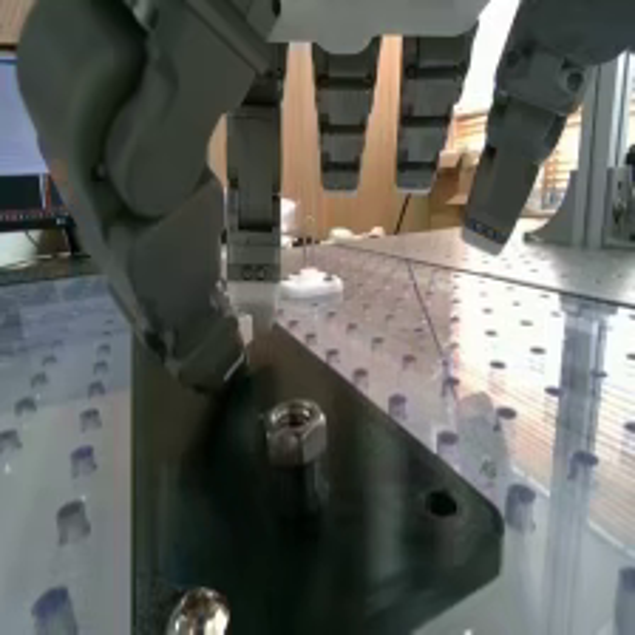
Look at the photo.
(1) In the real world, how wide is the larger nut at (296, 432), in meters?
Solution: approx. 0.012 m
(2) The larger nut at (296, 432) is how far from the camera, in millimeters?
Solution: approx. 78 mm
